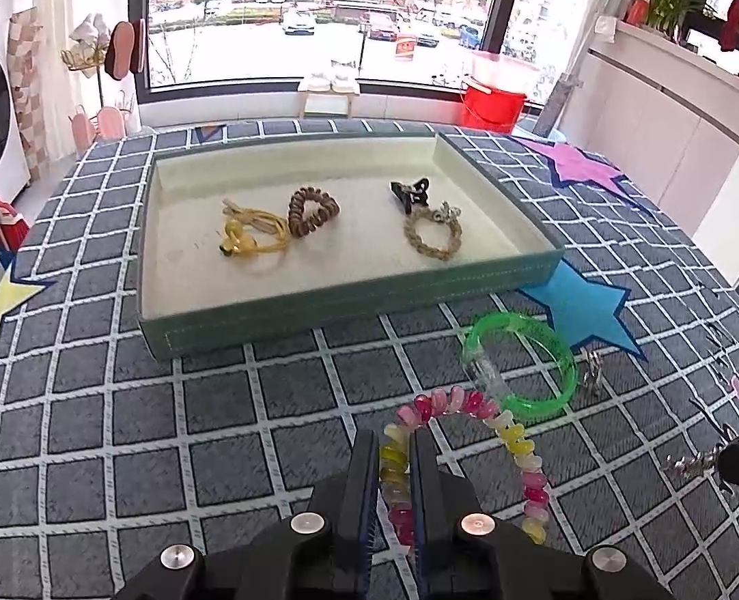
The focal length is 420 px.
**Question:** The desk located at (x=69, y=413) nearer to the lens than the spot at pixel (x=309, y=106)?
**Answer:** Yes.

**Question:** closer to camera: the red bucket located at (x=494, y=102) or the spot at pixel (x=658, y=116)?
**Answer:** The spot at pixel (x=658, y=116).

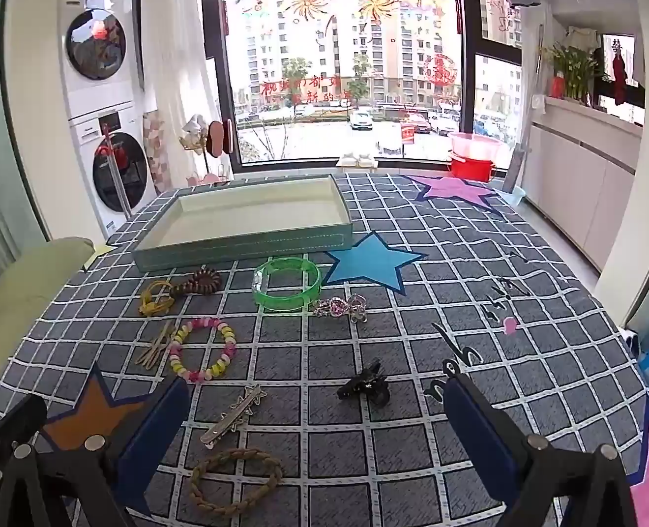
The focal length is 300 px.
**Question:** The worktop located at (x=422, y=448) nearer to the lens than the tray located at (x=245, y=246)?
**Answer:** Yes.

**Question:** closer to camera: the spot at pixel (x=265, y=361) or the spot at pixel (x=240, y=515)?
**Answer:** The spot at pixel (x=240, y=515).

